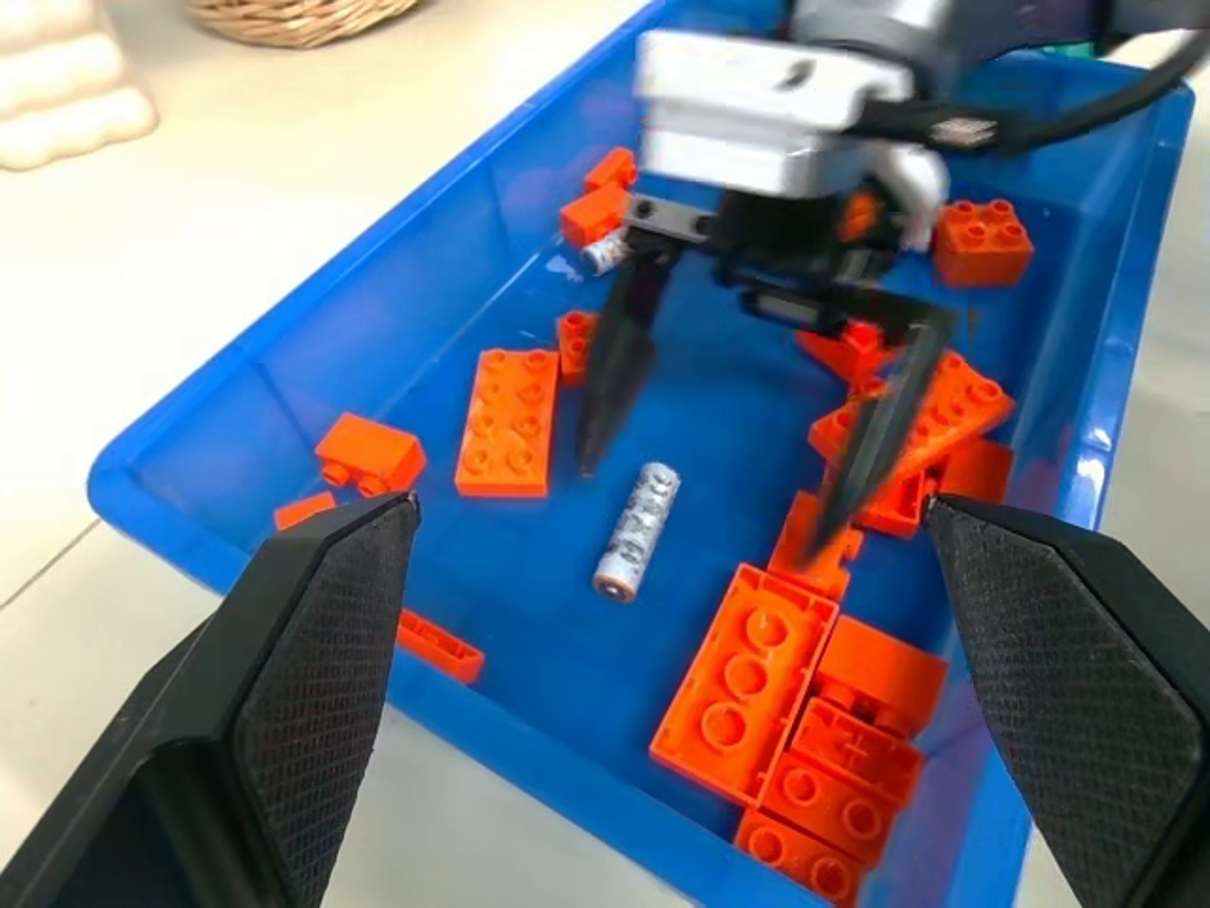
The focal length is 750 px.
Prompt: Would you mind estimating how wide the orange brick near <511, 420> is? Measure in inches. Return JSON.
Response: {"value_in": 1.1}

